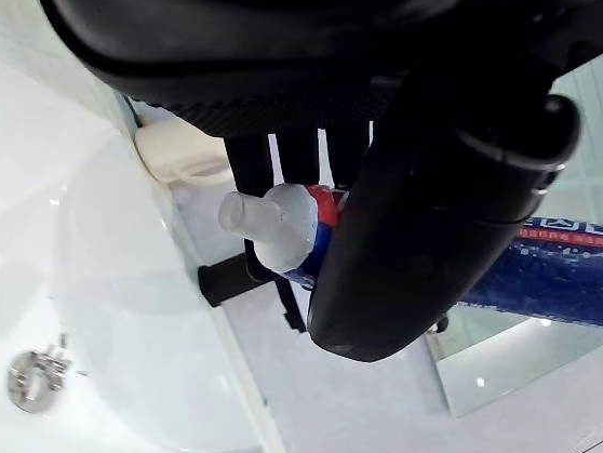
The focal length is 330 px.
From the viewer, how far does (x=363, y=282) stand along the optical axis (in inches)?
2.48

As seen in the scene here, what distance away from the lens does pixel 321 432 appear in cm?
58.4

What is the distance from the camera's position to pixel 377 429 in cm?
58.9

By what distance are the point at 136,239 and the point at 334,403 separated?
436 mm

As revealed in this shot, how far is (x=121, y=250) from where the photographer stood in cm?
42.2

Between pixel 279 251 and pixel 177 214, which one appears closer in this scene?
pixel 279 251

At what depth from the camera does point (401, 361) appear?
23.04 inches

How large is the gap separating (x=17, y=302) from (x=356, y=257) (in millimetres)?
424

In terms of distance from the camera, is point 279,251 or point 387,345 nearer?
point 387,345

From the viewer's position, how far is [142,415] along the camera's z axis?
418mm

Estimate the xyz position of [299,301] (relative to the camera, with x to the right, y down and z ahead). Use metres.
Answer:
(-0.003, 0.107, 0.461)

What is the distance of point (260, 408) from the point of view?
559mm

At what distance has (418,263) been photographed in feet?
0.183

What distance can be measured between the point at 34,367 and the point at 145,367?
0.110m

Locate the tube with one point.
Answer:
(578, 269)

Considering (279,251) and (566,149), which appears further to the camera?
(279,251)

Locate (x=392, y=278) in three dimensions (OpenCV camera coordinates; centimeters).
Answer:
(1.7, 1.0, 5.9)

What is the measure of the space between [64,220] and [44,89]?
16.4 centimetres
